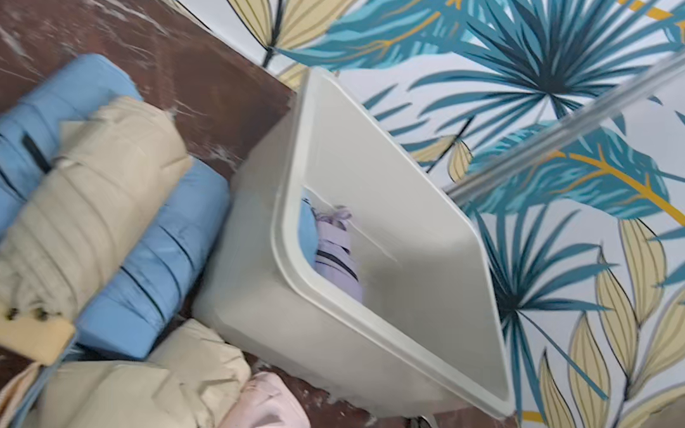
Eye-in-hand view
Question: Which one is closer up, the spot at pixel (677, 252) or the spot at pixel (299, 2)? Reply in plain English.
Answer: The nearer one is the spot at pixel (299, 2).

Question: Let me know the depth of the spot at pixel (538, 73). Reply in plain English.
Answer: It's roughly 74.4 cm from the lens.

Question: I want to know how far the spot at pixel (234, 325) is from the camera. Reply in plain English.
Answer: Close to 31.6 cm.

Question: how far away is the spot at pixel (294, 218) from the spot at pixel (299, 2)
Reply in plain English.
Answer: It's about 39.4 cm.

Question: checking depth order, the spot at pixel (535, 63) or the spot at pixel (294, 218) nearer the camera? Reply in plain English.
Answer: the spot at pixel (294, 218)

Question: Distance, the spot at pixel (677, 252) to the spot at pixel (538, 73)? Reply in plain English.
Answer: The distance is about 35.5 cm.

